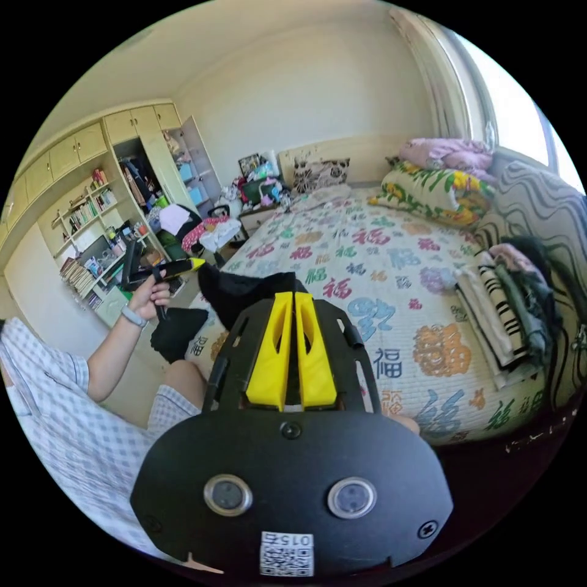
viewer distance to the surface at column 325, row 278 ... 744 millimeters.
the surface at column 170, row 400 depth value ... 367 millimeters.
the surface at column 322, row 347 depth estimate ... 78 millimeters.
